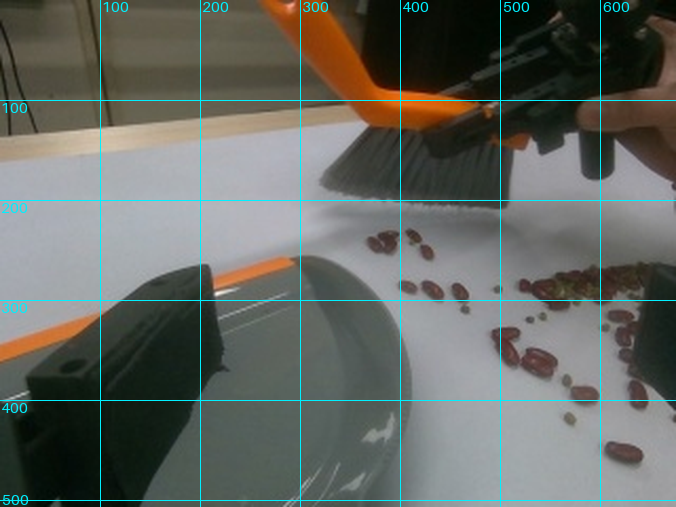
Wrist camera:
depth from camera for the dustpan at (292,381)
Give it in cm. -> About 20.2 centimeters
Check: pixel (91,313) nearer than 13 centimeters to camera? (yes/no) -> No
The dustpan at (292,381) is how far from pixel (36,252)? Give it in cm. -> About 16.1 centimeters
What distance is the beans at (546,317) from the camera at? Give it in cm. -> About 25.5 centimeters
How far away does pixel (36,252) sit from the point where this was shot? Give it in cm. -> About 25.8 centimeters
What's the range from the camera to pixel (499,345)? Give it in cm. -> About 23.1 centimeters
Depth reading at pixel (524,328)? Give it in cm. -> About 24.7 centimeters
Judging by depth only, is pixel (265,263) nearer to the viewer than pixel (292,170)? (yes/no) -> Yes
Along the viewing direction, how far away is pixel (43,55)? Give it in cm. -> About 121.5 centimeters
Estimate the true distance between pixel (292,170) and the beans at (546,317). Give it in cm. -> About 22.3 centimeters
